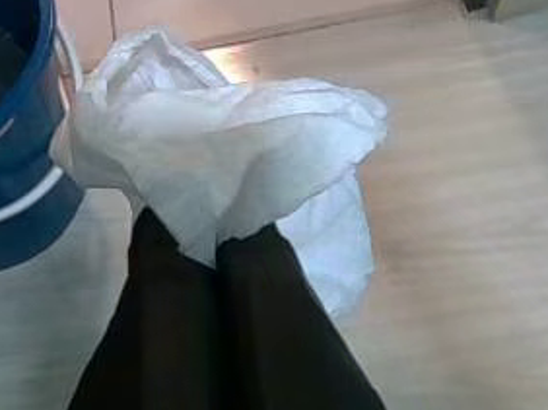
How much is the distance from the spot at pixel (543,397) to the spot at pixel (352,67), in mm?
408 millimetres.
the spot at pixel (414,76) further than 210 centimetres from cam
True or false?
False.
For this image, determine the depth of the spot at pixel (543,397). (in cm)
78.1 centimetres.
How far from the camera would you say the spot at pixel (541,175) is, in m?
0.892 metres.
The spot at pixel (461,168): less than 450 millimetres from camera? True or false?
False.
